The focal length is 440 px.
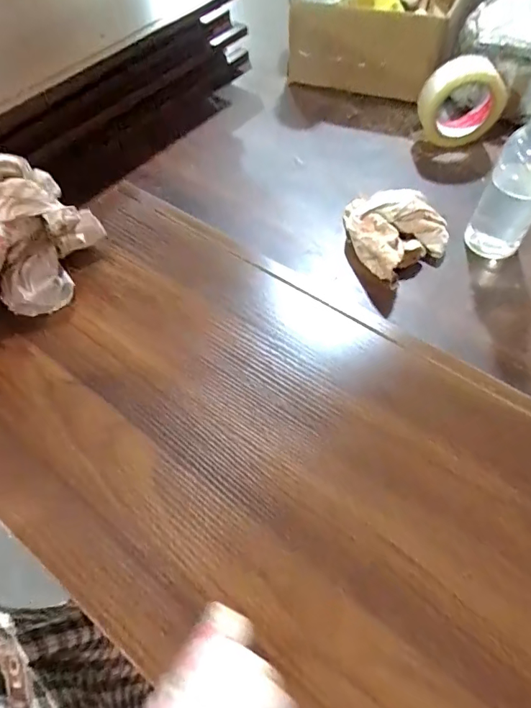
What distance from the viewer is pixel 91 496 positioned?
0.360 metres

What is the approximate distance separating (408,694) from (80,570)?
0.800 feet

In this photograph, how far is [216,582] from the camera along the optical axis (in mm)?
325

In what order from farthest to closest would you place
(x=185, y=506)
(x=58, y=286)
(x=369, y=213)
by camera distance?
(x=369, y=213), (x=58, y=286), (x=185, y=506)

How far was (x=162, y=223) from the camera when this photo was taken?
0.524m

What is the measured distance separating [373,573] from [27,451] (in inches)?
11.99

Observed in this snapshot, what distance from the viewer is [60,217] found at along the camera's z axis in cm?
42.0

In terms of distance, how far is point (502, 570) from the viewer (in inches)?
12.52

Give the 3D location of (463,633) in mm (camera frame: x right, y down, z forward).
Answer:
(135, 191, 300)

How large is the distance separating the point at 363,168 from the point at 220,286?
311 mm

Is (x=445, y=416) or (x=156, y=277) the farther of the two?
(x=156, y=277)

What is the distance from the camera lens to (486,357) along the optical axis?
472mm

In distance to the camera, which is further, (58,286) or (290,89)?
(290,89)

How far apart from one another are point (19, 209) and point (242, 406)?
0.926 ft

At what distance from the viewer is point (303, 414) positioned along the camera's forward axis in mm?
390

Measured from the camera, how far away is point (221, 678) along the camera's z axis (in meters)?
0.255

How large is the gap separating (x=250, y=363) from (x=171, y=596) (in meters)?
0.199

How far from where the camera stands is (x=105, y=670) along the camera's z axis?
495 mm

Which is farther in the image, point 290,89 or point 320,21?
point 290,89

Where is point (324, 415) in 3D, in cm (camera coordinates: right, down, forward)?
(5.2, 5.4, 38.9)

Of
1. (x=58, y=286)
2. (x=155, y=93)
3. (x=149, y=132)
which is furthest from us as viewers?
(x=149, y=132)

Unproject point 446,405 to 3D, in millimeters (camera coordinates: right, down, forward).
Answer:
(154, 44, 373)

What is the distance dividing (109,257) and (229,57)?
459mm
